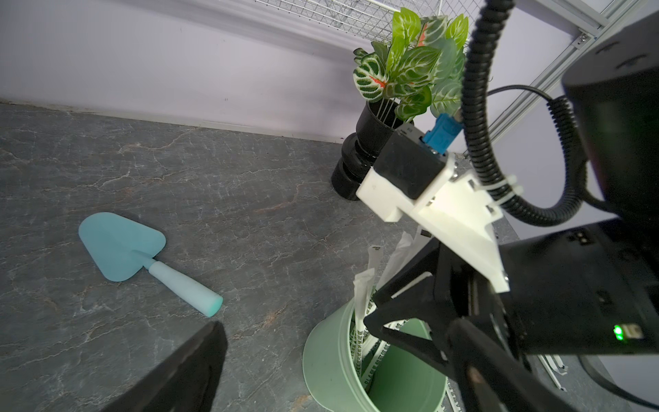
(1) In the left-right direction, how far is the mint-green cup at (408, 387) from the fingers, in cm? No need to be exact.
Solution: Best guess: 8 cm to the right.
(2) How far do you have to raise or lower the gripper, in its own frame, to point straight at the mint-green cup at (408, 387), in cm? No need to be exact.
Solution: Shift 18 cm down.
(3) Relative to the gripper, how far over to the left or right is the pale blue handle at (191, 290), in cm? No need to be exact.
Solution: Looks like 18 cm to the left.
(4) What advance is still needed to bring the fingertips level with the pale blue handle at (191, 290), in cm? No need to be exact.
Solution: Approximately 15 cm.
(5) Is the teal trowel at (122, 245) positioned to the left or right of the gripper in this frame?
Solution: Looks like left.
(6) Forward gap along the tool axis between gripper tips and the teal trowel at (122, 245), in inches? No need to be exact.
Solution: Approx. 7 in.
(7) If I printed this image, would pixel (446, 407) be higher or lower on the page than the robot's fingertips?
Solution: Pixel (446, 407) is lower in the image.
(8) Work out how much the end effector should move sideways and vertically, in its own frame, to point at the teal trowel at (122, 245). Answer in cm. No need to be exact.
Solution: You'd move 28 cm to the left and 10 cm down.
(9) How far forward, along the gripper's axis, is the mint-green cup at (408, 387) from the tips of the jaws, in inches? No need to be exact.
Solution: 3 in.
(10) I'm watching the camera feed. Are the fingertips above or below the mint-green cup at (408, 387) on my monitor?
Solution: In the picture, the fingertips are above the mint-green cup at (408, 387).
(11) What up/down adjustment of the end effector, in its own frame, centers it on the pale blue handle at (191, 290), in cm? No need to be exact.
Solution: The gripper should go 13 cm down.
